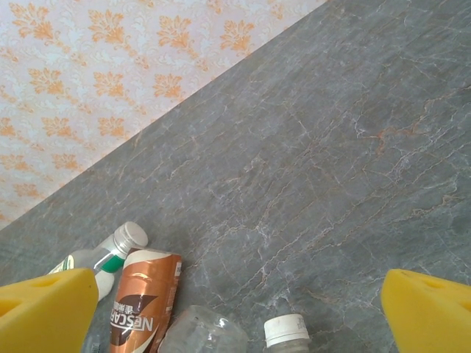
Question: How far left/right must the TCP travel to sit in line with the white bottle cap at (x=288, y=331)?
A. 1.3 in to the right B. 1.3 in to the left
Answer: A. 1.3 in to the right

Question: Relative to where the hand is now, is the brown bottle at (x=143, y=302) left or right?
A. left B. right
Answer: A. left

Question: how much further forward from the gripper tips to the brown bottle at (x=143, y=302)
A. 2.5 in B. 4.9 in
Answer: B. 4.9 in

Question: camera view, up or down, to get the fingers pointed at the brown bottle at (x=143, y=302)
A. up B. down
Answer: B. down

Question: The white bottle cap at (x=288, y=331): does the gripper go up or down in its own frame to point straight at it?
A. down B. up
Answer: A. down

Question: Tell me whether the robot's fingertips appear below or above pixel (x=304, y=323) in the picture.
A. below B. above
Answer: B. above

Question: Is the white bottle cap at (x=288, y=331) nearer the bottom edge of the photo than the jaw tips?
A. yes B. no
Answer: A. yes

